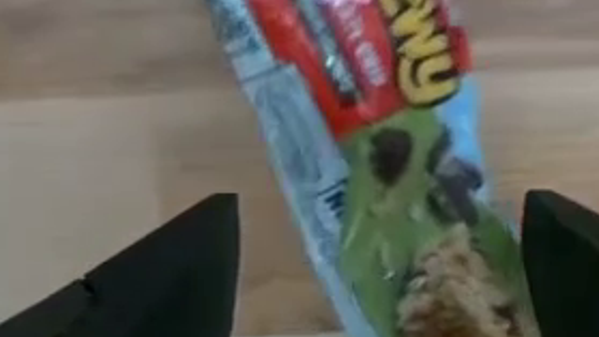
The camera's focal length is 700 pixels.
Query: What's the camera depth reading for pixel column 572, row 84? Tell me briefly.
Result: Depth: 136 mm.
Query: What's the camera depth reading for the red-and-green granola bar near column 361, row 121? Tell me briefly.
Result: Depth: 111 mm.
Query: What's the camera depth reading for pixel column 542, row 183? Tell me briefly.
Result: Depth: 141 mm.
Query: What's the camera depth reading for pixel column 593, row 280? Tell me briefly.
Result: Depth: 84 mm.
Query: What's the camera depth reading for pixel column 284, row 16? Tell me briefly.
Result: Depth: 108 mm.
